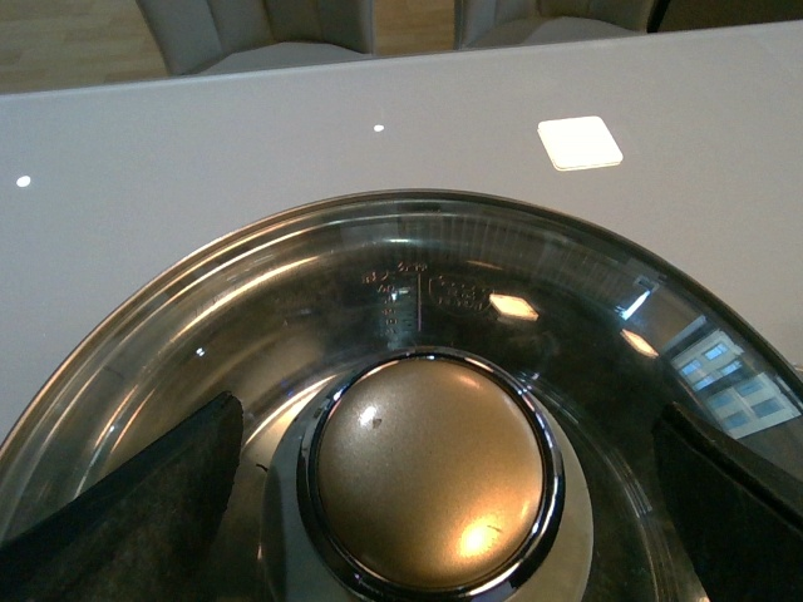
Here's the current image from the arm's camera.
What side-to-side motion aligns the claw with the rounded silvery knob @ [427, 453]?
Left 0.004 m

